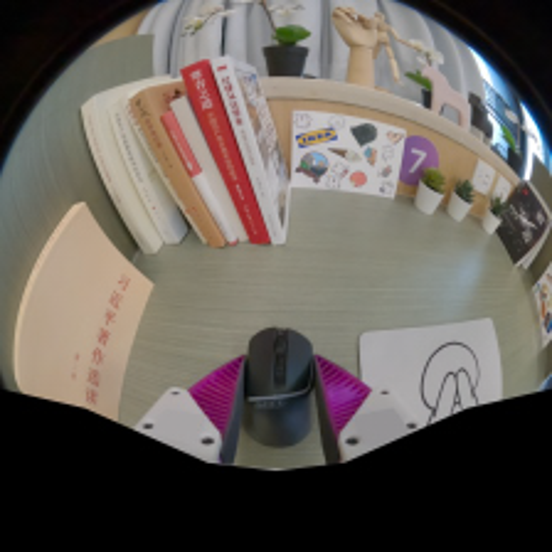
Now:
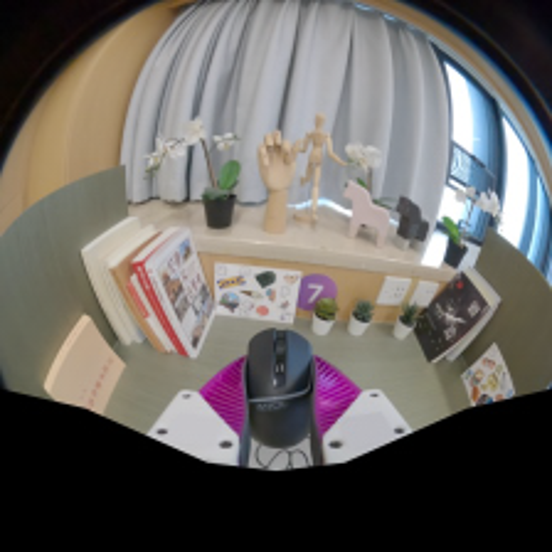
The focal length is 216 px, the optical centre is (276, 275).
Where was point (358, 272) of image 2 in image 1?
[457, 145]
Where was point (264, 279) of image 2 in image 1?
[363, 135]
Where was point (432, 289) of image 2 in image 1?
[507, 188]
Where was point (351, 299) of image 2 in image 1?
[450, 176]
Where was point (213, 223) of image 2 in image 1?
[279, 72]
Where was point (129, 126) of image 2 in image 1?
out of view
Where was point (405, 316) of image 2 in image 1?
[493, 208]
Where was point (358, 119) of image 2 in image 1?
out of view
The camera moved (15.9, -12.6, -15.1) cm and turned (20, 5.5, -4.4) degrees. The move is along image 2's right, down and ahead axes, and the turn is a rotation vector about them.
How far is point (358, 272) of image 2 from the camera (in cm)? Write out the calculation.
In image 1: (457, 145)
Lens distortion: too large to triangulate
Depth by eye: about 50.1 cm
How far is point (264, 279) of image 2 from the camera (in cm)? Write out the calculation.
In image 1: (363, 135)
Lens distortion: too large to triangulate
Depth by eye: about 51.6 cm
